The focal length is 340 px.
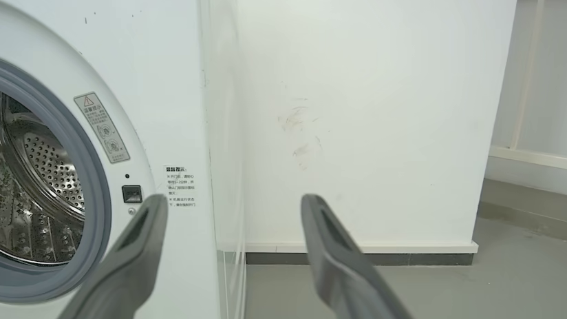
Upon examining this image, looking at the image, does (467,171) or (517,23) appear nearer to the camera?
(467,171)

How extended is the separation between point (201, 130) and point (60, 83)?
6.45 inches

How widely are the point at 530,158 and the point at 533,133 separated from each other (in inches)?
3.87

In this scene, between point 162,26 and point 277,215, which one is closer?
point 162,26

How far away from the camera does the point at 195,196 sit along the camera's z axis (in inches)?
14.24

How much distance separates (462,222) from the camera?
107.4cm

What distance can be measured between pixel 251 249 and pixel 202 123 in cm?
79.8

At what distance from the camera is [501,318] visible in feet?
2.904

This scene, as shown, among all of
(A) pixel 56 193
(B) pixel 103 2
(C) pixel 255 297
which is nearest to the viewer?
(B) pixel 103 2

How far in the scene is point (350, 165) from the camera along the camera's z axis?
3.326 ft

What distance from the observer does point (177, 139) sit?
1.126 ft

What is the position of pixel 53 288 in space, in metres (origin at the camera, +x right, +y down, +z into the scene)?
(-0.313, 0.176, 0.410)

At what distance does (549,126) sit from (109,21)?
160.6cm

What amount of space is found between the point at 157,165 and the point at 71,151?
0.107 metres

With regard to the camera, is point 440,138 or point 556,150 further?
point 556,150

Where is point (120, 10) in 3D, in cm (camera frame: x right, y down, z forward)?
(-15.2, -14.0, 30.8)

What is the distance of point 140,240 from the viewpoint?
0.084 meters

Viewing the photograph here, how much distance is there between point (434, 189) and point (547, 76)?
29.42 inches

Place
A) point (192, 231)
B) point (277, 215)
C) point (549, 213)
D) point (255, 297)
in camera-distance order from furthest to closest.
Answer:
point (549, 213) → point (277, 215) → point (255, 297) → point (192, 231)

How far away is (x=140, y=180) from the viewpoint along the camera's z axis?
373 mm

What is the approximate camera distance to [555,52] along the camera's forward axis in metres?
1.367

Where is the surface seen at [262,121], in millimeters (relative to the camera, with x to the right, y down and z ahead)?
(-61, -107, 973)

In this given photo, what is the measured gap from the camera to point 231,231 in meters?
0.559
